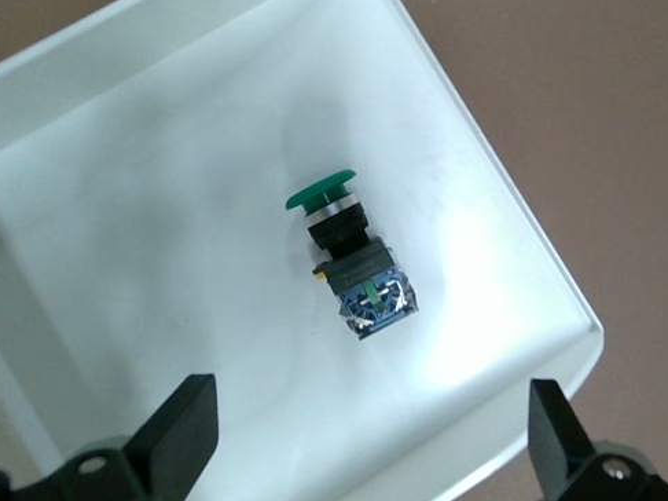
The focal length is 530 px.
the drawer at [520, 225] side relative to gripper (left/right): right
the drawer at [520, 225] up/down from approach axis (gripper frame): 3 centimeters up
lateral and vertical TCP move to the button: 2 centimeters to the left, then 2 centimeters up
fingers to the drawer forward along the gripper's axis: 14 centimeters
